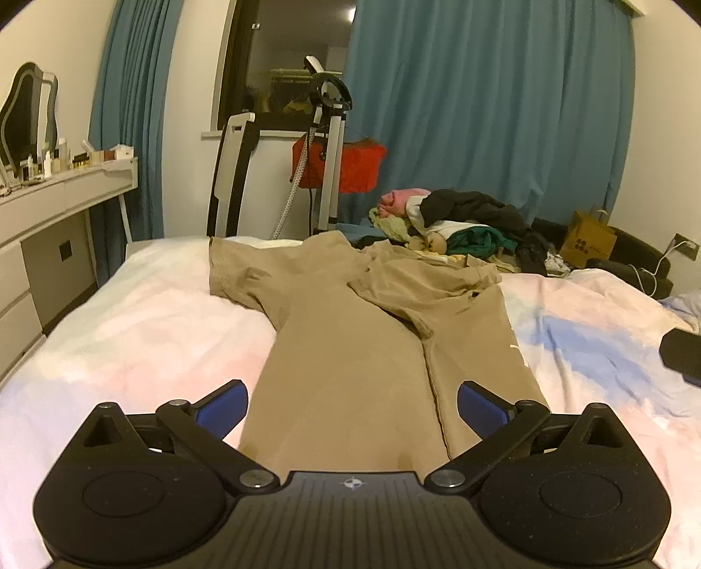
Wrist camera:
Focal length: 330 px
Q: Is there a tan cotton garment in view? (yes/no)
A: yes
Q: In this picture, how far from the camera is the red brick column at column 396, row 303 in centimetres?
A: I don't see the red brick column anywhere in the frame.
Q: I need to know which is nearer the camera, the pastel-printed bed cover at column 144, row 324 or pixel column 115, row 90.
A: the pastel-printed bed cover at column 144, row 324
